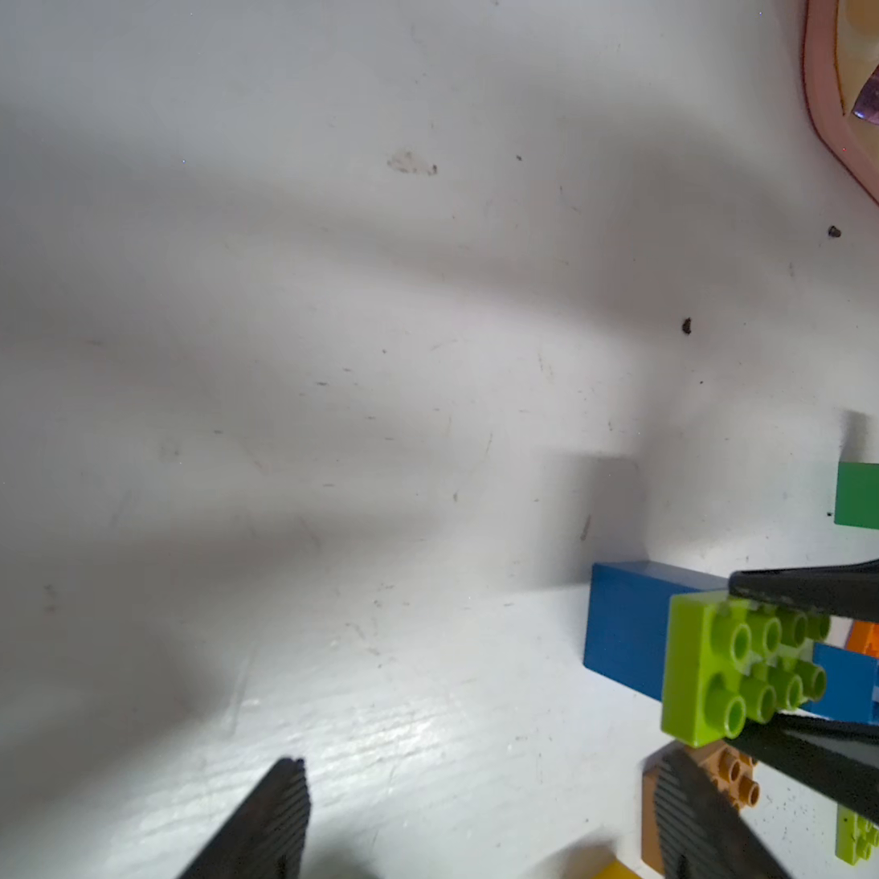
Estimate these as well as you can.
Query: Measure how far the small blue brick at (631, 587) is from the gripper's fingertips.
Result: 84 millimeters.
